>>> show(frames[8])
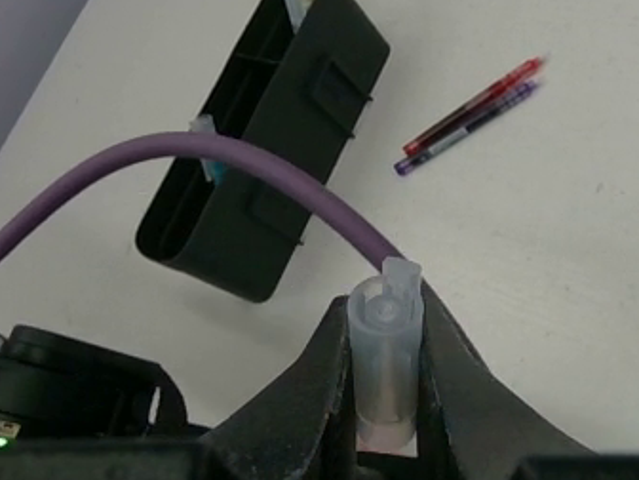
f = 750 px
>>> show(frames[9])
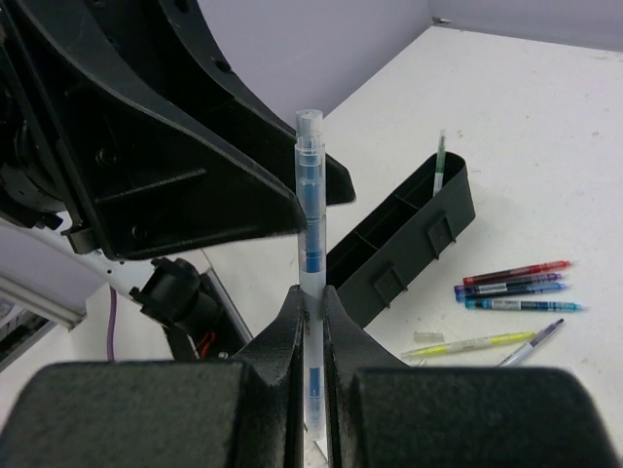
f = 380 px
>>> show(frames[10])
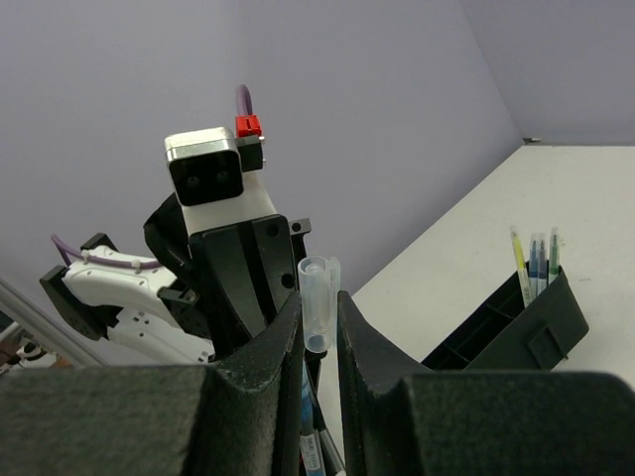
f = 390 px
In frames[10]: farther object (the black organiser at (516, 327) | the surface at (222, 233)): The black organiser at (516, 327)
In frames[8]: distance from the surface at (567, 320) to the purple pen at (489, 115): 15.9cm
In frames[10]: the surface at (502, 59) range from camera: 81.8cm
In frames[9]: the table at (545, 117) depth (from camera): 56.6cm
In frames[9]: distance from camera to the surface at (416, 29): 89.2cm
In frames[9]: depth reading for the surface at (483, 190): 54.1cm
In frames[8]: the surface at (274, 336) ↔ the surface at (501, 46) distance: 26.7cm
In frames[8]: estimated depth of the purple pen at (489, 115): 51.4cm
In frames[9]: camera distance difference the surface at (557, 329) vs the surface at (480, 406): 36.6cm
